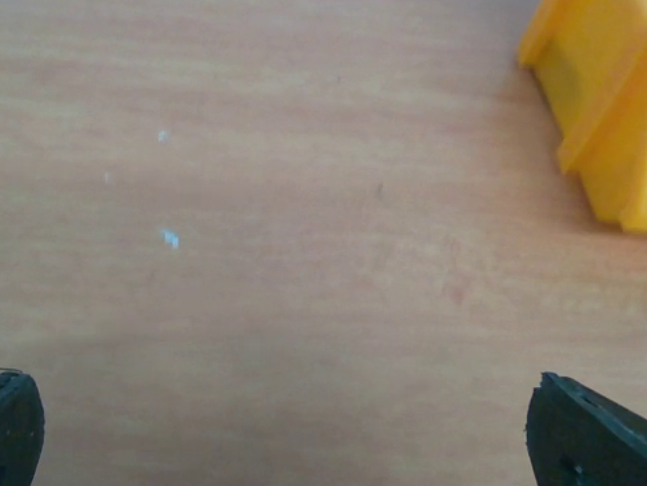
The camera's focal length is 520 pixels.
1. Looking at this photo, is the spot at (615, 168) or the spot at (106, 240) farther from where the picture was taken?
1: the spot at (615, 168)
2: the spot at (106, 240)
1
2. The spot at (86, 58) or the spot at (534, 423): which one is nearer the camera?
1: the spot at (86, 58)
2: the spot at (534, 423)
2
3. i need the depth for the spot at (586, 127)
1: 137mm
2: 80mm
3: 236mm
3
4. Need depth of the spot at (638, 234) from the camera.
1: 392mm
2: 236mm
2
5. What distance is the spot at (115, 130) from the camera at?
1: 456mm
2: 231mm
2
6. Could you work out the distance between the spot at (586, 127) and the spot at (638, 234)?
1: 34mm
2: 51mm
2
